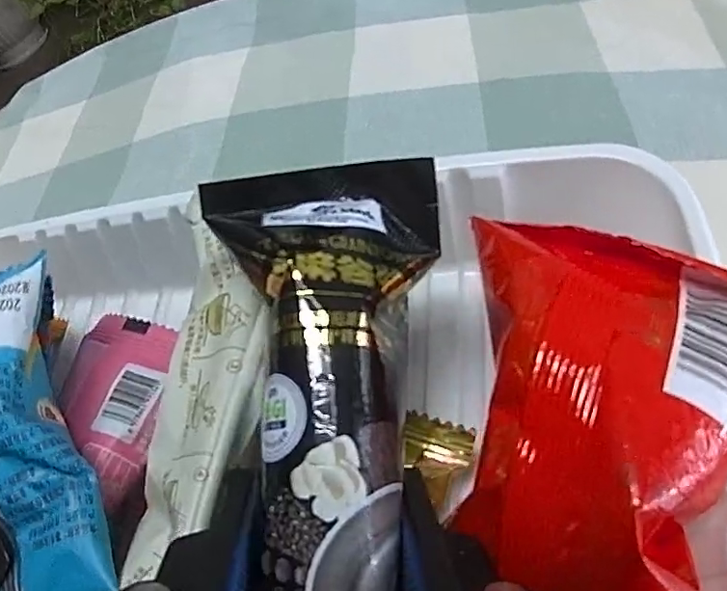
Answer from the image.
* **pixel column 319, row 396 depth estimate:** 3.8 in.
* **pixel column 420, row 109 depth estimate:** 8.5 in.
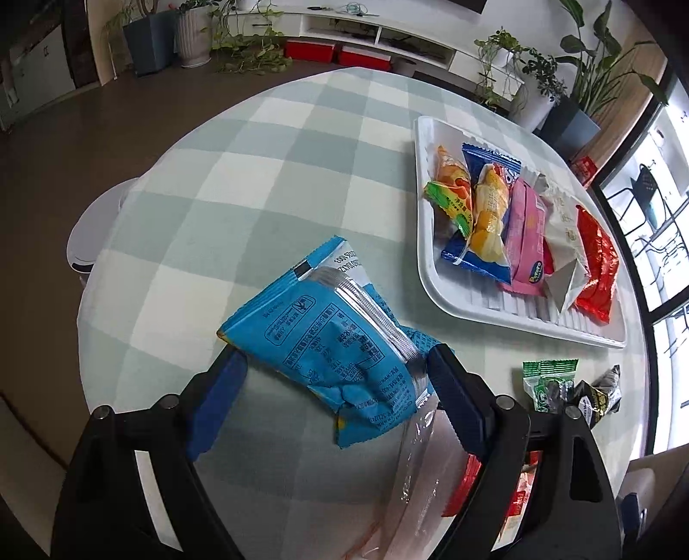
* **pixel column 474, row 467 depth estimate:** 4.4 in.
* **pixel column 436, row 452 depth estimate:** 4.8 in.
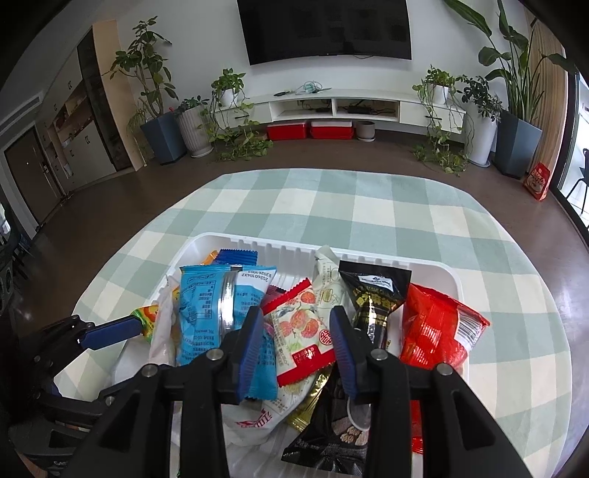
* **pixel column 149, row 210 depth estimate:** 55.1 in.
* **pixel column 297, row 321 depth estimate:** 5.4 in.
